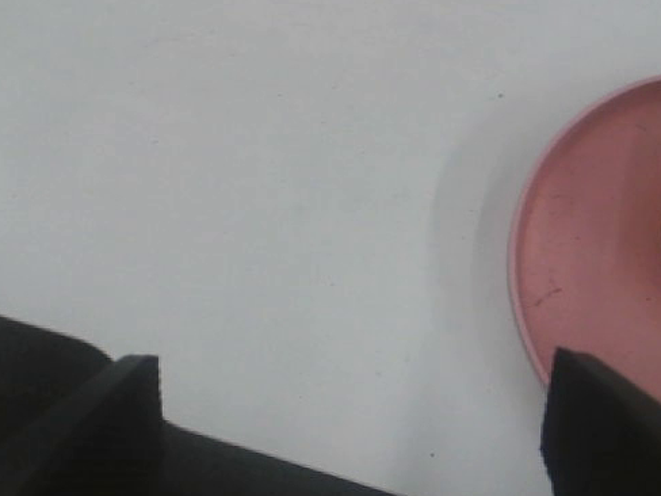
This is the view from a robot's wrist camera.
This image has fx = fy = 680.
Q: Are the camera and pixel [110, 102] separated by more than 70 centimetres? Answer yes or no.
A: No
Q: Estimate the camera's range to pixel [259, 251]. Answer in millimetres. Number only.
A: 344
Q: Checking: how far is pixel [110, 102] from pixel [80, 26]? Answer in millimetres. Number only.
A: 51
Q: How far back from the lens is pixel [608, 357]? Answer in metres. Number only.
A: 0.322
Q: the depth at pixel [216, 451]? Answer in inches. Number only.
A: 12.5
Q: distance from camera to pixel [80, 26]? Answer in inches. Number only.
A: 14.9
